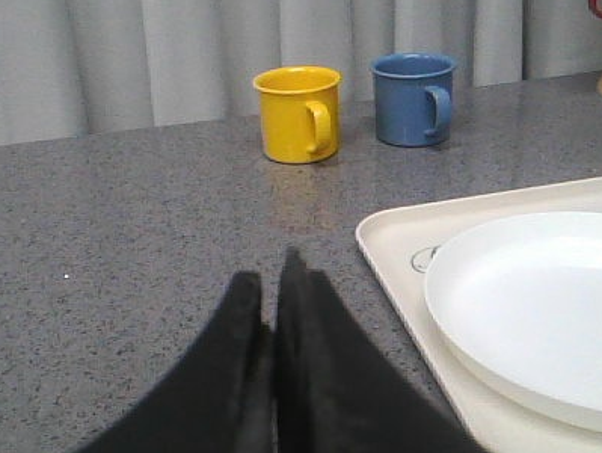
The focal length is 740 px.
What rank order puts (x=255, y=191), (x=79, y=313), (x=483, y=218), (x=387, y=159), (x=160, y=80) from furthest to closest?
(x=160, y=80) → (x=387, y=159) → (x=255, y=191) → (x=483, y=218) → (x=79, y=313)

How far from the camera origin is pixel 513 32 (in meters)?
0.80

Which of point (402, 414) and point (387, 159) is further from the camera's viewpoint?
point (387, 159)

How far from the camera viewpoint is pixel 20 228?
56.7 centimetres

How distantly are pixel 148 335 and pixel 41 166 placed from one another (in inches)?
12.69

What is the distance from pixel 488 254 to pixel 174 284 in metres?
0.20

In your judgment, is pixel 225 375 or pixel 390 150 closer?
pixel 225 375

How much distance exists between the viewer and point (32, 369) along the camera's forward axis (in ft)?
1.34

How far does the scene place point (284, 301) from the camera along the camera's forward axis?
12.4cm

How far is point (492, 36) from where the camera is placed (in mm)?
794

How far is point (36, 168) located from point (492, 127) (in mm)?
429

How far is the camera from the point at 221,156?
67.9cm

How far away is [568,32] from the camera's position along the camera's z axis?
0.82 m

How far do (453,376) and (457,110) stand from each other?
42.4cm

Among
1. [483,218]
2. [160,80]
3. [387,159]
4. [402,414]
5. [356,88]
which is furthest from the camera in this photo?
[356,88]

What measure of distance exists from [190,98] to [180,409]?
2.316 feet

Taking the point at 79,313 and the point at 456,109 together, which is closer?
the point at 79,313

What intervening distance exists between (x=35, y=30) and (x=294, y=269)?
2.150 feet

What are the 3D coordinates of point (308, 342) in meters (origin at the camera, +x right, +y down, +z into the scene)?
(0.001, 0.015, 0.096)

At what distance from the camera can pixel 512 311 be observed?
1.388 ft

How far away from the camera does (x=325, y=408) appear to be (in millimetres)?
80

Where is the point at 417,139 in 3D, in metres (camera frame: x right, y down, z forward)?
(0.104, -0.078, 0.660)

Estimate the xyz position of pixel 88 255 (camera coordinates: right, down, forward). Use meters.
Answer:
(-0.149, 0.020, 0.520)
